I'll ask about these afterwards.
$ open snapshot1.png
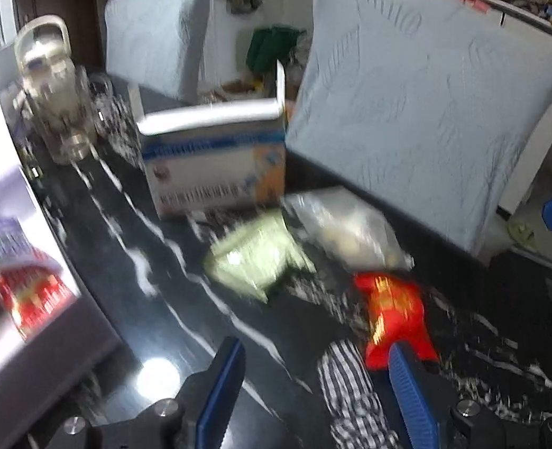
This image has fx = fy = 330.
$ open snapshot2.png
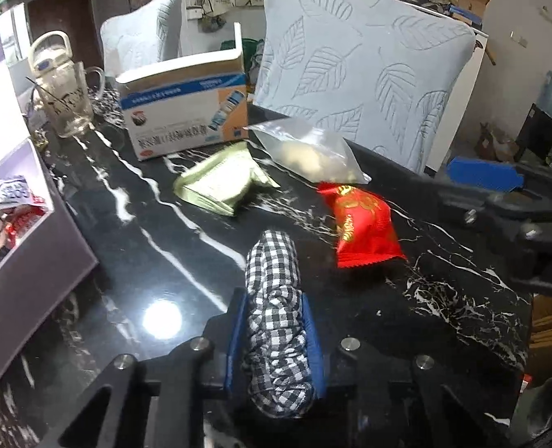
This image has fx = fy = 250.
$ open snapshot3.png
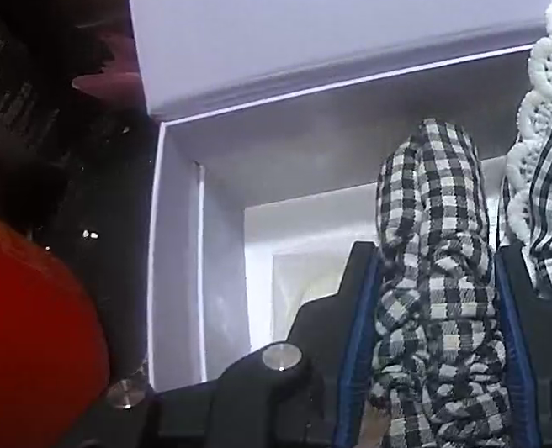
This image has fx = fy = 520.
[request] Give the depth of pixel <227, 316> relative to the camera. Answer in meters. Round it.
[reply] 0.15 metres
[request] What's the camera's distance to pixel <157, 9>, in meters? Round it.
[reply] 0.13 metres
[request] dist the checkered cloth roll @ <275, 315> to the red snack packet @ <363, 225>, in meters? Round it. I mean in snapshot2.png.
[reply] 0.07 metres
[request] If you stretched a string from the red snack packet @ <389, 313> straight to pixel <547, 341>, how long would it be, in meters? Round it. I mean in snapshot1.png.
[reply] 0.16 metres
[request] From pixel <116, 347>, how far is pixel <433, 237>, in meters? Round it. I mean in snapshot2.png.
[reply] 0.23 metres
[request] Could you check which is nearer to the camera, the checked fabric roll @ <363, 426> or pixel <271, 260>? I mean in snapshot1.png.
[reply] the checked fabric roll @ <363, 426>
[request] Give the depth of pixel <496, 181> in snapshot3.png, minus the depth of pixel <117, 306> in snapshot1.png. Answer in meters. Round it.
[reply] -0.07 metres
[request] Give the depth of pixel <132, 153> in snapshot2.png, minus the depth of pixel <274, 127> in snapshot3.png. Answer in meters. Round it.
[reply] 0.10 metres
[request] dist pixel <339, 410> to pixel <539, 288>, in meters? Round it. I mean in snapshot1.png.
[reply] 0.12 metres
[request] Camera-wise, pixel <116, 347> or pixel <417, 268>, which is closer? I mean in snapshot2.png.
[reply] pixel <116, 347>
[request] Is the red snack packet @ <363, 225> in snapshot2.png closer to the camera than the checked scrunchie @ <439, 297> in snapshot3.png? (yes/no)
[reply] no
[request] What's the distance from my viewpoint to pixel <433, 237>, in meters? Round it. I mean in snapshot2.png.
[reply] 0.17 metres
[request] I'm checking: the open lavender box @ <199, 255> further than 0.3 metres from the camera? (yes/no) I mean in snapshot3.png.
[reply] no
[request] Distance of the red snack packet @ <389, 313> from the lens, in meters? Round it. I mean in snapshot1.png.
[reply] 0.18 metres
